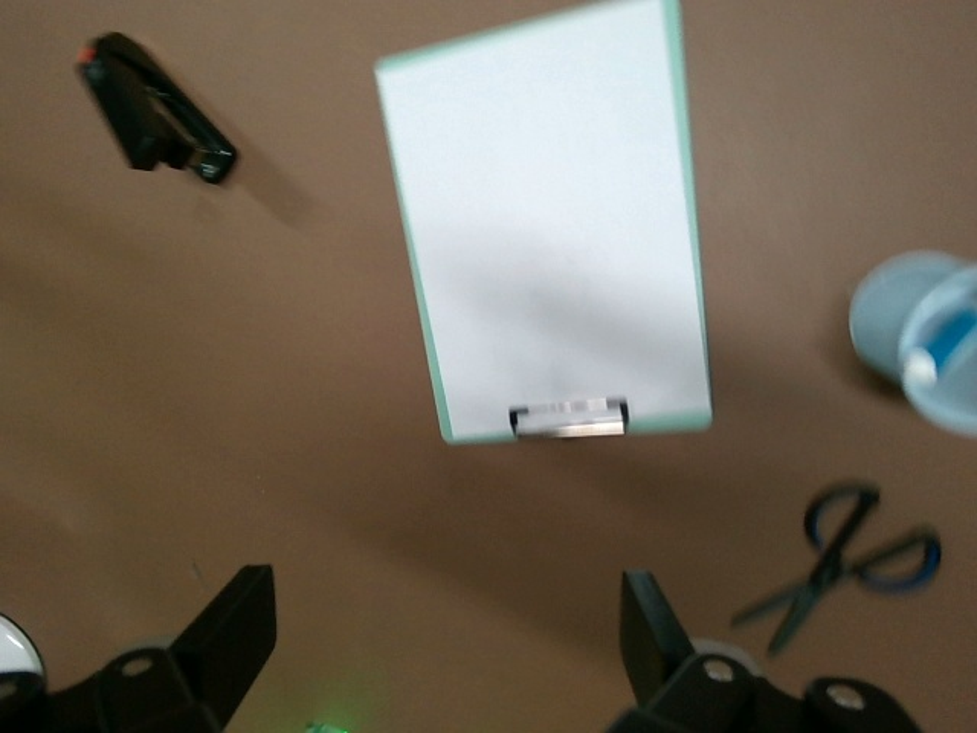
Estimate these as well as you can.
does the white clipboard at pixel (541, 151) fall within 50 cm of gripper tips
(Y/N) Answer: Y
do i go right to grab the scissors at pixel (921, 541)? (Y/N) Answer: Y
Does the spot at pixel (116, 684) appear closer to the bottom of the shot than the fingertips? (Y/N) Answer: Y
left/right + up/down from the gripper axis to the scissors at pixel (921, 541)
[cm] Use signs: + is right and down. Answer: (33.3, 9.9)
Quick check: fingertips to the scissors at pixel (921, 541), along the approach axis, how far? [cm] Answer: 25.9
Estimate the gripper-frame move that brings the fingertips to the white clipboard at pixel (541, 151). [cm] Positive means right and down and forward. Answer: (5.0, -18.8, 29.7)
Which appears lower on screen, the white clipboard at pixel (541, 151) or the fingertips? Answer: the fingertips
